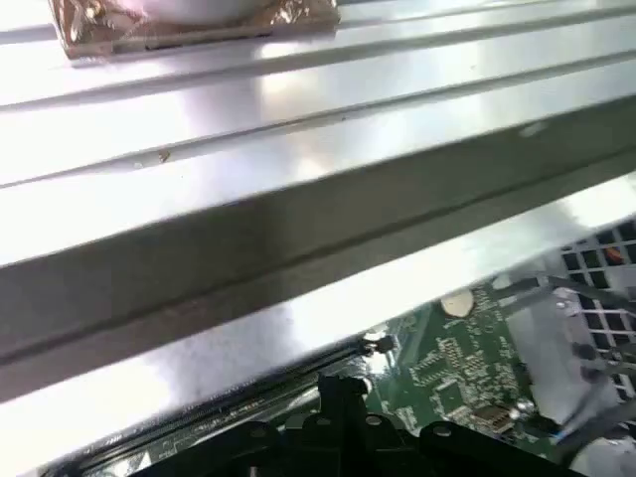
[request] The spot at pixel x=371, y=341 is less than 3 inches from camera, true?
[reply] no
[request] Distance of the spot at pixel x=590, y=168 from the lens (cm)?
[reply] 6.1 centimeters
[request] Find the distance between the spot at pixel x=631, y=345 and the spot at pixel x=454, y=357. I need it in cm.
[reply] 11.4 centimeters
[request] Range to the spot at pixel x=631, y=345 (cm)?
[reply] 23.3 centimeters
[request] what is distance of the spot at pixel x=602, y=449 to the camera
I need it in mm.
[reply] 250 millimeters
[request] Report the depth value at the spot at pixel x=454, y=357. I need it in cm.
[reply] 21.7 centimeters
